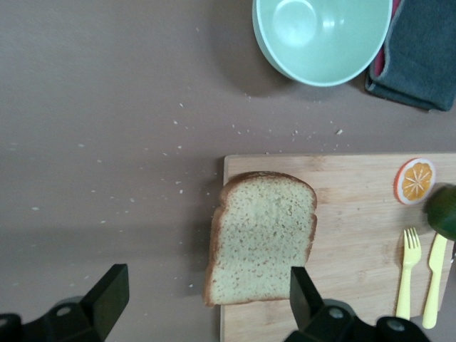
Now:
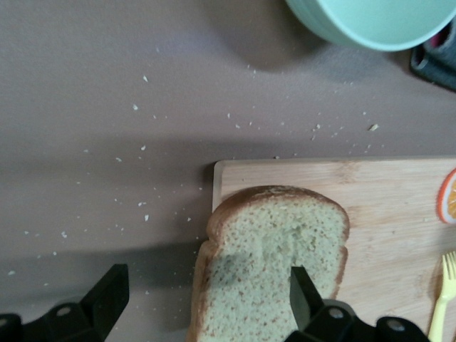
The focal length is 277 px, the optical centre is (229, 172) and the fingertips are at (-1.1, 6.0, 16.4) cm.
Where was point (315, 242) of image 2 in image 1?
[292, 209]
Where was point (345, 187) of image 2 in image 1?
[316, 174]
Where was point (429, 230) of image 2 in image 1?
[390, 209]
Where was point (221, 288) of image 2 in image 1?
[228, 236]
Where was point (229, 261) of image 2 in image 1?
[233, 217]
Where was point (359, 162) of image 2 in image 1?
[325, 156]
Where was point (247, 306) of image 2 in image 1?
[245, 250]
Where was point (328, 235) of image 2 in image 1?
[300, 205]
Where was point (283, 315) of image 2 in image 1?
[271, 260]
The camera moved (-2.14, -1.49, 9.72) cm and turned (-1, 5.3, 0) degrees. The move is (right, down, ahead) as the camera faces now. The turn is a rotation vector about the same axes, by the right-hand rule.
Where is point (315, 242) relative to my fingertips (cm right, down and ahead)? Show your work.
Match in image 1: (292, 209)
Lens distortion: small
With the camera's turn undone = (292, 209) rotated by (1, -5.3, 0) degrees = (265, 204)
Disparity in x = 265 - 315 = -50 px
Pixels from centre = 265 - 229 = 36 px
Depth = (focal length · move right - pixels from centre · move ahead) / disparity = (277 · (-2.14) - 36 · 9.72) / (-50) = (-592.78 - 349.92) / (-50) = -942.7 / (-50) = 18.9 cm
Right of the camera = (x - centre x) · depth / focal length = (315 - 229) · 18.9 / 277 = 5.9 cm
Down from the camera = (y - centre y) · depth / focal length = (242 - 172) · 18.9 / 277 = 4.8 cm
Offset = (right, down, depth) - fingertips = (5.9, 4.8, 18.9) - (-1.1, 6.0, 16.4) = (7.0, -1.2, 2.5) cm
Is that point where the fingertips would close? no
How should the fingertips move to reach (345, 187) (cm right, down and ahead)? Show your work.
Match in image 1: (316, 174)
Lens distortion: small
With the camera's turn undone = (316, 174) rotated by (1, -5.3, 0) degrees = (289, 169)
Disparity in x = 289 - 345 = -56 px
Pixels from centre = 289 - 229 = 60 px
Depth = (focal length · move right - pixels from centre · move ahead) / disparity = (277 · (-2.14) - 60 · 9.72) / (-56) = (-592.78 - 583.2) / (-56) = -1175.98 / (-56) = 21.0 cm
Right of the camera = (x - centre x) · depth / focal length = (345 - 229) · 21.0 / 277 = 8.8 cm
Down from the camera = (y - centre y) · depth / focal length = (187 - 172) · 21.0 / 277 = 1.1 cm
Offset = (right, down, depth) - fingertips = (8.8, 1.1, 21.0) - (-1.1, 6.0, 16.4) = (9.9, -4.9, 4.6) cm
Is that point where the fingertips would close? no
